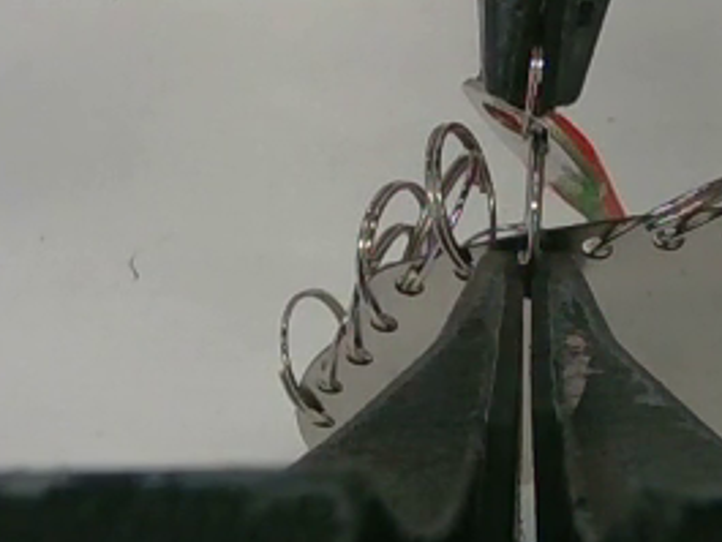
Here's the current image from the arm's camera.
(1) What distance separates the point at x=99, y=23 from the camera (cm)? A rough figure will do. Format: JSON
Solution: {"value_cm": 40}
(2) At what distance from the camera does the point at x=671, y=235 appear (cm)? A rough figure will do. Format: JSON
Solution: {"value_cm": 14}
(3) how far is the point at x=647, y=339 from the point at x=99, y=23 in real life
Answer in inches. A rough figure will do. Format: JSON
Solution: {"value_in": 12}
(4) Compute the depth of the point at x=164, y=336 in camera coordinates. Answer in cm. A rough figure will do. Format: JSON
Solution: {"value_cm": 32}
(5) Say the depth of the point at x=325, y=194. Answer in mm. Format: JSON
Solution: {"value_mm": 321}
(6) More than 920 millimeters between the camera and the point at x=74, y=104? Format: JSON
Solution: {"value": false}
